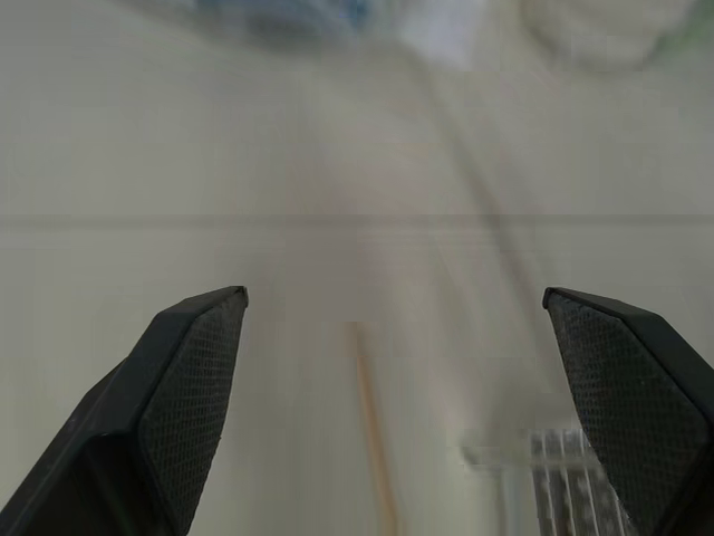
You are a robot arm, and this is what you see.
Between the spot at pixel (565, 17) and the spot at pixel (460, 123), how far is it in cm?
13.9 cm

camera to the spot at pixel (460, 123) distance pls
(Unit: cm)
29.3 cm

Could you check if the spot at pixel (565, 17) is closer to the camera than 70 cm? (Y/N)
Y

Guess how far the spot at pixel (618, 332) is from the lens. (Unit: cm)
7.5 cm

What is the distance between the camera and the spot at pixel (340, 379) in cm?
18.9 cm

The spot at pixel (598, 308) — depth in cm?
8.3 cm

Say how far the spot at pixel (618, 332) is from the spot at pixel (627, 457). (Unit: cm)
2.0 cm

